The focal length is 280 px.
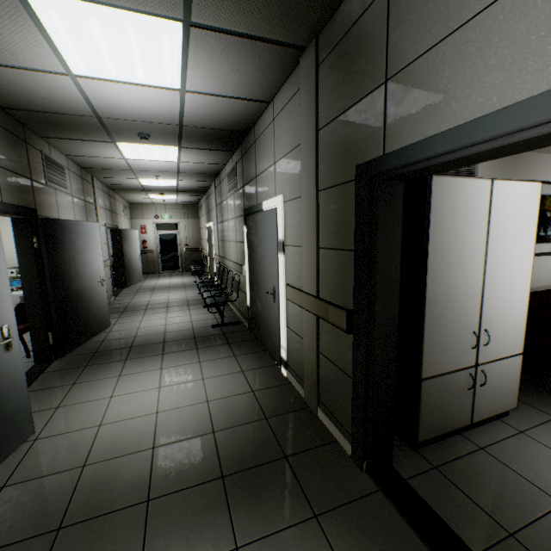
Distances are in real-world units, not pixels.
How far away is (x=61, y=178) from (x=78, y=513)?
16.8 feet

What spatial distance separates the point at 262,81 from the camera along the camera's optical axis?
2795mm

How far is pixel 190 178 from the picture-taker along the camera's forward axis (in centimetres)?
741

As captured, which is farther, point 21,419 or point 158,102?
point 158,102

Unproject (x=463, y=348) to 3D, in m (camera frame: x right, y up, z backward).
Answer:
(1.50, -0.58, -2.20)

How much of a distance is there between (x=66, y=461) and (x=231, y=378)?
5.46 ft

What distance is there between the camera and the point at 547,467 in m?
2.03

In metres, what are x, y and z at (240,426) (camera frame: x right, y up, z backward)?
(-0.32, -1.40, -2.55)

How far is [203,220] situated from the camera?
11656 millimetres

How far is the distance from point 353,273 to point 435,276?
23.3 inches

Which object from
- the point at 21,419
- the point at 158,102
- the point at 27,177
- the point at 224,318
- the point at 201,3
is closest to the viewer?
the point at 201,3

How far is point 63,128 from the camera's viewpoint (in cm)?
385

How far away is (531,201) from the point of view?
2.25 meters

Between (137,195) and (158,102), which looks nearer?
(158,102)

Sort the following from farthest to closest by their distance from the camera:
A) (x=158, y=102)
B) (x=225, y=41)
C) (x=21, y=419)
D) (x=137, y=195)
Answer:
(x=137, y=195), (x=158, y=102), (x=21, y=419), (x=225, y=41)

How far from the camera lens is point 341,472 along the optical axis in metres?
2.04

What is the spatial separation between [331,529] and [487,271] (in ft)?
6.94

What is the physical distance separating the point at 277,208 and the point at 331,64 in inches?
58.5

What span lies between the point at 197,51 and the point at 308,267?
2.07 m

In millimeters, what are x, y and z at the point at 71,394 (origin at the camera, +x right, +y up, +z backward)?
(-2343, -1366, -3156)

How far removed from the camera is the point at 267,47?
2.29 metres

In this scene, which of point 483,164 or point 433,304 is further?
point 483,164

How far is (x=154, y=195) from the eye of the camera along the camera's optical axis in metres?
10.3
